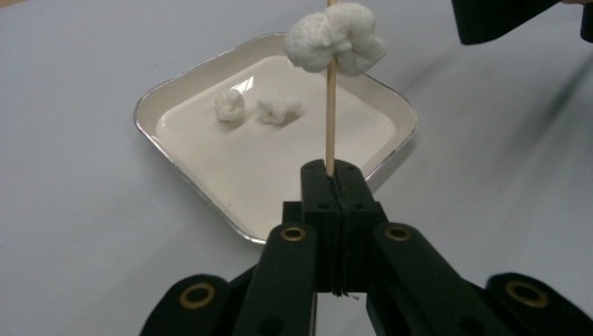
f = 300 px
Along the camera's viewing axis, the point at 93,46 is twenty-seven centimetres out.
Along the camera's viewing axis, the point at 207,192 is eighteen centimetres out.
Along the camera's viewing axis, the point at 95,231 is seventeen centimetres out.
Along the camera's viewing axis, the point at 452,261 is seventeen centimetres out.
